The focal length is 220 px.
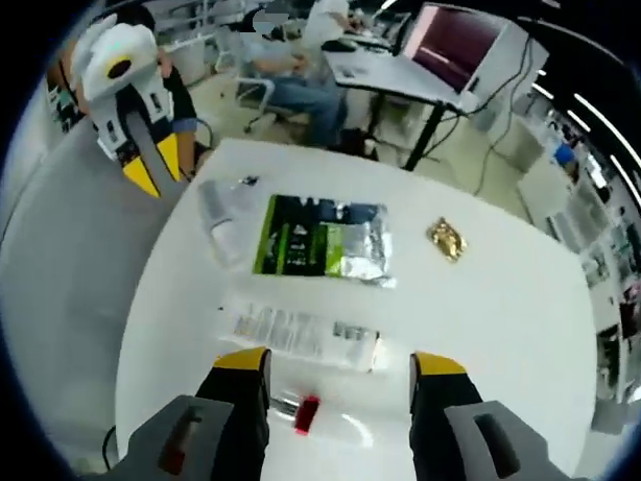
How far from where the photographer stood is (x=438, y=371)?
0.227 feet

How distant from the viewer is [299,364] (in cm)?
18.5

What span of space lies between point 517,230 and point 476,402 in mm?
500

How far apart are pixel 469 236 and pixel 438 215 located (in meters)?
0.07

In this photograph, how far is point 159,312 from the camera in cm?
18.7

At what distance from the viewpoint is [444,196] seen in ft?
1.14

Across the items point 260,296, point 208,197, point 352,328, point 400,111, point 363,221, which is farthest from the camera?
point 400,111

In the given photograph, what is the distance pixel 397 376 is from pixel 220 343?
0.18m

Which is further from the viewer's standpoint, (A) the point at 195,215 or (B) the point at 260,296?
(A) the point at 195,215

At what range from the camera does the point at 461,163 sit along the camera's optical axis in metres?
1.88

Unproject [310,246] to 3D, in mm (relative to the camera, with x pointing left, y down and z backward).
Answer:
(11, 7, -251)

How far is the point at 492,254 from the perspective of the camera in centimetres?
29.5

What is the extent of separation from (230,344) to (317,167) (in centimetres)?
27.4

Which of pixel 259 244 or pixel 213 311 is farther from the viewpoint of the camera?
pixel 259 244

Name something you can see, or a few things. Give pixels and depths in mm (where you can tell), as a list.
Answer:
- flat tube (305,333): 182 mm
- clear red-capped bottle (310,414)

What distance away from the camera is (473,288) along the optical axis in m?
0.25

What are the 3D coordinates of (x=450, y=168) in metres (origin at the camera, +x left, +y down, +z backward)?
(-1.217, -0.704, -1.761)

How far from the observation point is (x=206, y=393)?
0.202ft
